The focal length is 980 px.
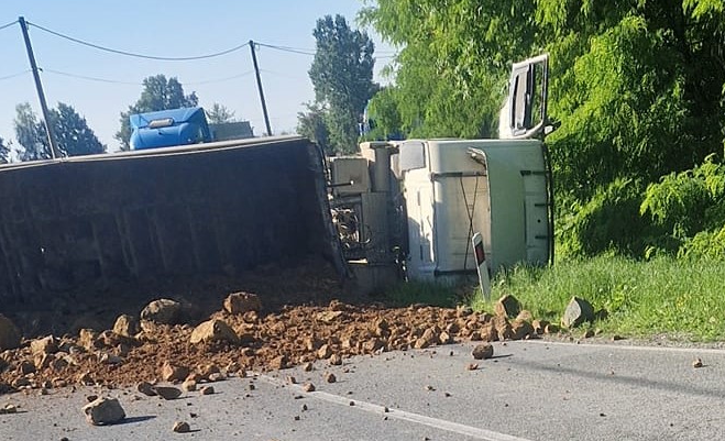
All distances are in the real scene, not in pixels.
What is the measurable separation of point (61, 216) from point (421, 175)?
15.2 feet

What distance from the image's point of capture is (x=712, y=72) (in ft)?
45.4

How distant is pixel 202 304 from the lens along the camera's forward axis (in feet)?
38.8

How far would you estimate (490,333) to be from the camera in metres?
9.45

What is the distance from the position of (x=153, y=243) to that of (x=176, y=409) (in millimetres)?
5987

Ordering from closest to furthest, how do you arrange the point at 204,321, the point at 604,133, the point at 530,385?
the point at 530,385 < the point at 204,321 < the point at 604,133

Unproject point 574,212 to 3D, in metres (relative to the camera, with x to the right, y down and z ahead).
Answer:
(2.97, -0.11, 13.79)

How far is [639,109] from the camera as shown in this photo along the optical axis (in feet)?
43.3

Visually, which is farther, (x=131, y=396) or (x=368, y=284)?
(x=368, y=284)

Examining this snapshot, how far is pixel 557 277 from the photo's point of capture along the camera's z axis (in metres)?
11.2

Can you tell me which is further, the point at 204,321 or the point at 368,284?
the point at 368,284

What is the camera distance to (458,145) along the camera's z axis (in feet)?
41.0

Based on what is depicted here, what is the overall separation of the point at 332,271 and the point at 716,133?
5.58 meters

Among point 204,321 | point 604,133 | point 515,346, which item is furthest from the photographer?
point 604,133

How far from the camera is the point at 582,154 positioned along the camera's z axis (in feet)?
44.3

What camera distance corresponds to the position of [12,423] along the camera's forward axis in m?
7.17

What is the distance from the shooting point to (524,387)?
7.11 meters

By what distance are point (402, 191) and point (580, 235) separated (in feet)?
8.23

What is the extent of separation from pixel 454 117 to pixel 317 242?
7283 mm

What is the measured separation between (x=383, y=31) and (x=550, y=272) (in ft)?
29.8

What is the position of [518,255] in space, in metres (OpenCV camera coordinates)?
(2.01, 0.45, 12.66)

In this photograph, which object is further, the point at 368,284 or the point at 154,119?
the point at 154,119

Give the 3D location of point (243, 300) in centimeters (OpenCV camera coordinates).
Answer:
(-136, 92, 1126)
